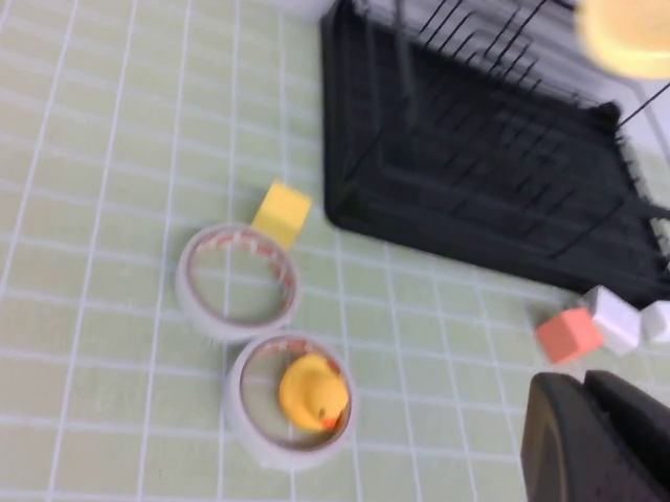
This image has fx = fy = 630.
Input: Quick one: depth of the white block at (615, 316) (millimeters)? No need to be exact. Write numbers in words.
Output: Six hundred three millimetres.
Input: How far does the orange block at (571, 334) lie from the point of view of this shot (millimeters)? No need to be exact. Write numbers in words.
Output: Five hundred fifty-six millimetres.
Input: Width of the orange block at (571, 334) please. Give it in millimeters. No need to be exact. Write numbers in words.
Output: Forty-eight millimetres.
